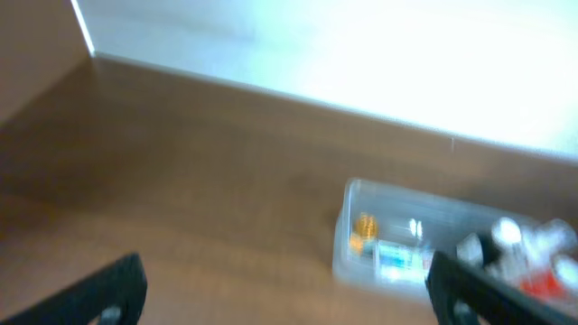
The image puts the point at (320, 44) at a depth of 65.6 cm.
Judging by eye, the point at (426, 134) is 74.6 cm from the camera.
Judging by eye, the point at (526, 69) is 63.1 cm from the camera.
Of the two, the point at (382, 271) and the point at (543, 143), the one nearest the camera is the point at (382, 271).
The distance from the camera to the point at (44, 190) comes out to 46.9 cm.
